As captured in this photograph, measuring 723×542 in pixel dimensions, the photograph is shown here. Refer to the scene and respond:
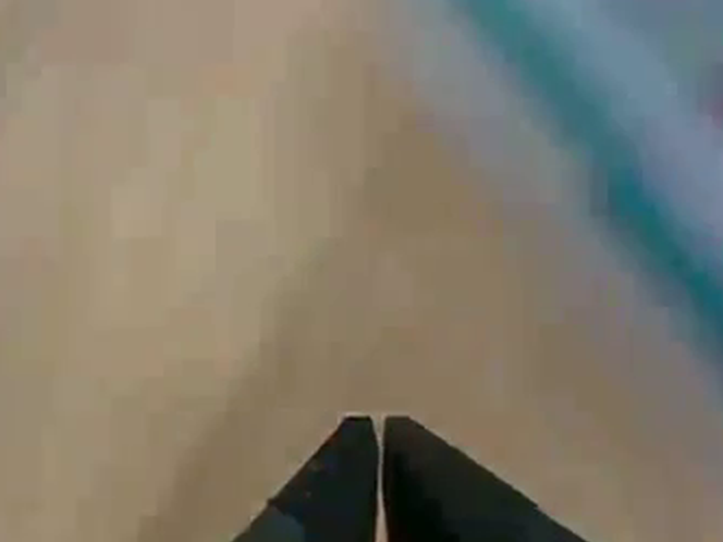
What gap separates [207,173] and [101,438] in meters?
0.066

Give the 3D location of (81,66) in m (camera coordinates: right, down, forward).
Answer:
(-0.067, -0.049, 0.166)

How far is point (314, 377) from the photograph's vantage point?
0.160 metres

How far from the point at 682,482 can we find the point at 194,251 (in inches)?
4.83

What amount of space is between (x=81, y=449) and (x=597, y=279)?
0.409 feet

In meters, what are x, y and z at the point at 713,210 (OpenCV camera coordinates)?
(0.080, -0.013, 0.170)

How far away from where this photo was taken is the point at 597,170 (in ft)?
0.557

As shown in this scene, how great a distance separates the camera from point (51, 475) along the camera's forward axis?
6.04 inches

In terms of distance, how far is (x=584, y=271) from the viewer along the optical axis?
0.167 meters

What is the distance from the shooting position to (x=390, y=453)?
87mm

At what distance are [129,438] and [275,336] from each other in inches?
1.62

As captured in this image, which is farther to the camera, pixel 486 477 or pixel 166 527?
pixel 166 527

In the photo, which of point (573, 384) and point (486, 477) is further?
point (573, 384)

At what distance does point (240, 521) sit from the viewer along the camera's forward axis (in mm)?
155

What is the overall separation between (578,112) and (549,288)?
0.042 m

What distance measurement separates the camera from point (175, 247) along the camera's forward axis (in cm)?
16.2

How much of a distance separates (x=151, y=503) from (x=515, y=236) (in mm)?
104

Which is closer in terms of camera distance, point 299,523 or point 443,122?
point 299,523

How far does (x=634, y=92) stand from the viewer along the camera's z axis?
0.172 m

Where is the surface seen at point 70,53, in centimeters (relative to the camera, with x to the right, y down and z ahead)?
(-7.0, -5.2, 16.6)

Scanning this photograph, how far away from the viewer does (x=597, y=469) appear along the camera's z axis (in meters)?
0.162
